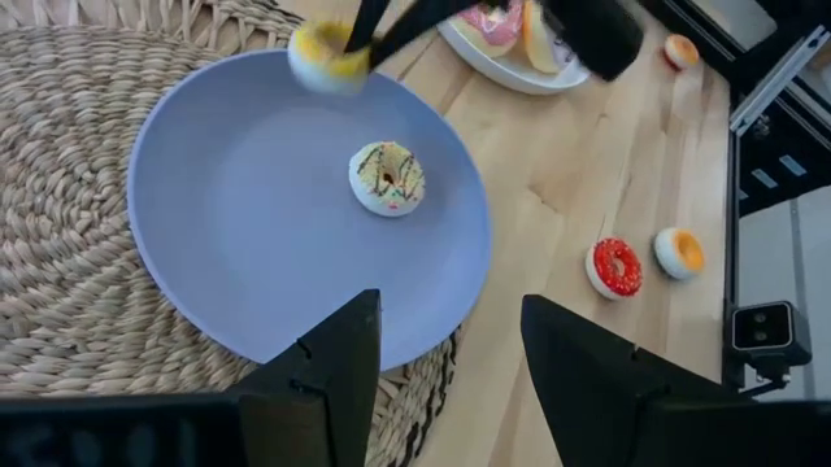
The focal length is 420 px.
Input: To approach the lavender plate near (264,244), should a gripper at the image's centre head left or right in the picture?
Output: Left
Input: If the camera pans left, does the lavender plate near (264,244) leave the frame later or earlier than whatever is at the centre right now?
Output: Later
